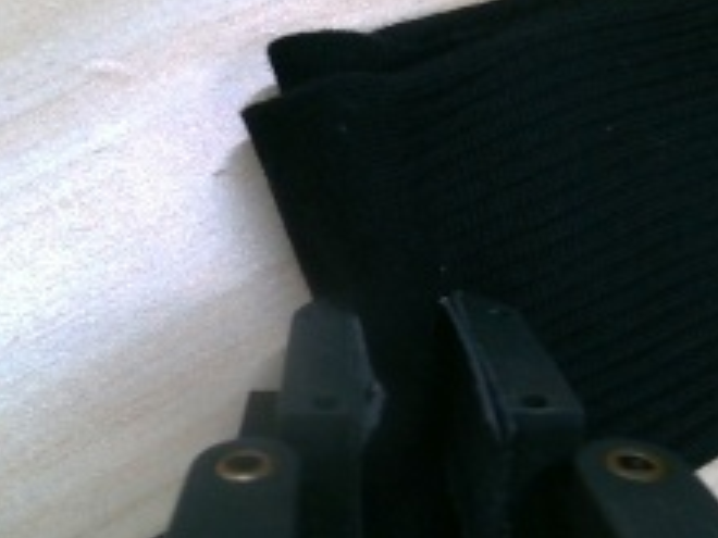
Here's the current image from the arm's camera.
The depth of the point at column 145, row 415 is 0.102 m.
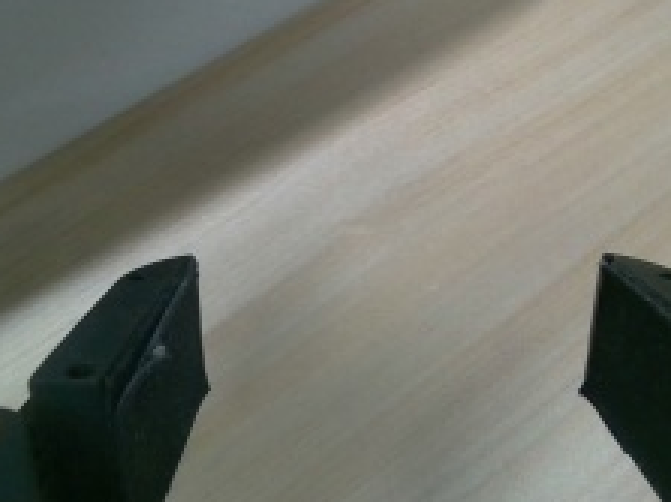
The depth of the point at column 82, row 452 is 0.068 m.
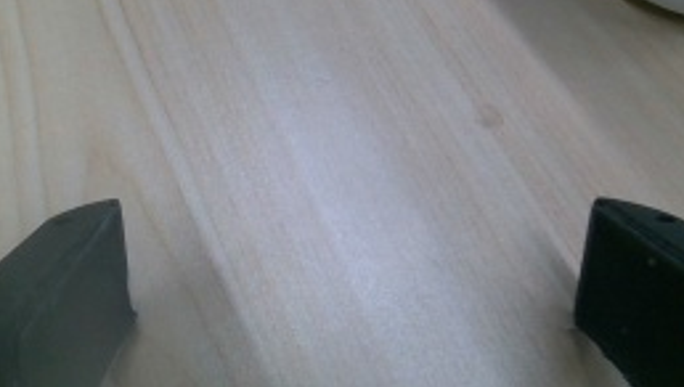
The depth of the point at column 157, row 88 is 0.126 m.
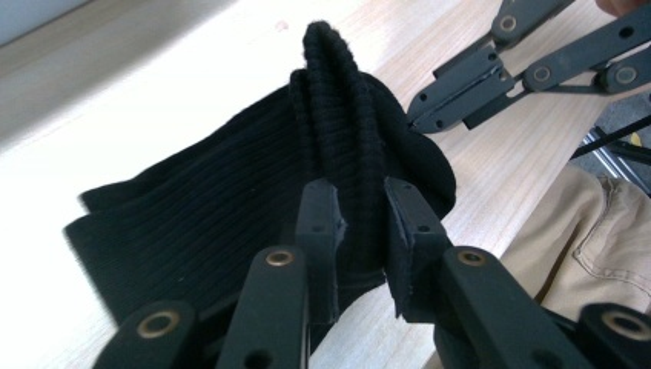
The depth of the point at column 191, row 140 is 0.129 m.
